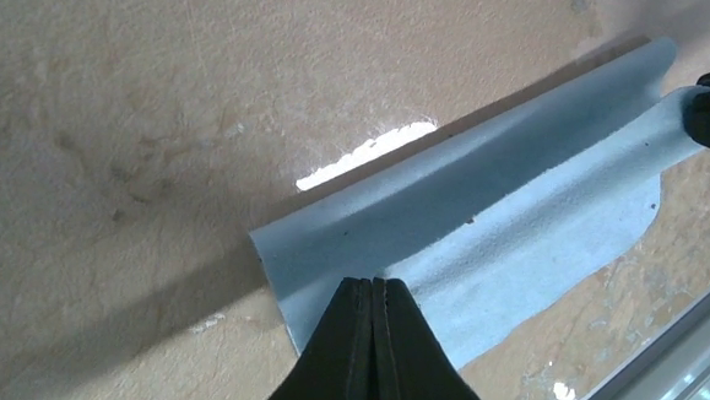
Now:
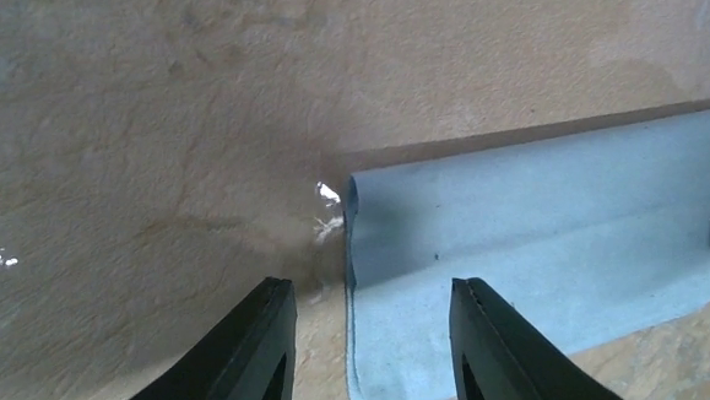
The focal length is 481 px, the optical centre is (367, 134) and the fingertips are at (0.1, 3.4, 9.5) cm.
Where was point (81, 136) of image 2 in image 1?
[54, 299]
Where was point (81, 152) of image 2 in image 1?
[59, 312]
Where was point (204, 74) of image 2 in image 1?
[145, 211]
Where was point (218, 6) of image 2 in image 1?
[139, 153]
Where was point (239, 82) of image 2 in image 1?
[179, 207]
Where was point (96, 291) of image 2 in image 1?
out of view
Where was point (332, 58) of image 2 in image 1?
[255, 158]
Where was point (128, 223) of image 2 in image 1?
[119, 353]
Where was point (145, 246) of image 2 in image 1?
[141, 364]
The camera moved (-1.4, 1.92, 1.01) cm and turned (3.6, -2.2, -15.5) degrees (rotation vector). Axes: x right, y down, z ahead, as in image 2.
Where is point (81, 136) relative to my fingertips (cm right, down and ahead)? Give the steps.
Same point in image 1: (54, 299)
Lens distortion: small
With the camera's turn undone = (54, 299) rotated by (-3.6, 2.2, 15.5) degrees = (38, 241)
Parallax in y = 241 − 136 = 105 px
Pixels from centre = 241 − 134 = 107 px
Depth = (focal length × move down − pixels from centre × move ahead) ÷ parallax = (481 × 1.92 − 107 × 1.01) ÷ 105 = (923.52 − 108.07) ÷ 105 = 815.45 ÷ 105 = 7.8 cm
Right of the camera = (x − centre x) × depth ÷ focal length = (81 − 367) × 7.8 ÷ 481 = -4.6 cm
Down from the camera = (y − centre y) × depth ÷ focal length = (136 − 134) × 7.8 ÷ 481 = 0.0 cm
From the fingertips = (right, down, depth) − fingertips = (-4.6, 0.0, 7.8) − (0.1, 3.4, 9.5) = (-4.7, -3.4, -1.7) cm
Between the fingers? no
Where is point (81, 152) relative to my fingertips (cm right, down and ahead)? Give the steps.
Same point in image 1: (59, 312)
Lens distortion: small
With the camera's turn undone = (59, 312) rotated by (-3.6, 2.2, 15.5) degrees = (39, 255)
Parallax in y = 255 − 152 = 103 px
Pixels from centre = 255 − 134 = 121 px
Depth = (focal length × move down − pixels from centre × move ahead) ÷ parallax = (481 × 1.92 − 121 × 1.01) ÷ 103 = (923.52 − 122.21) ÷ 103 = 801.31 ÷ 103 = 7.8 cm
Right of the camera = (x − centre x) × depth ÷ focal length = (81 − 367) × 7.8 ÷ 481 = -4.6 cm
Down from the camera = (y − centre y) × depth ÷ focal length = (152 − 134) × 7.8 ÷ 481 = 0.3 cm
From the fingertips = (right, down, depth) − fingertips = (-4.6, 0.3, 7.8) − (0.1, 3.4, 9.5) = (-4.7, -3.1, -1.7) cm
Between the fingers? no
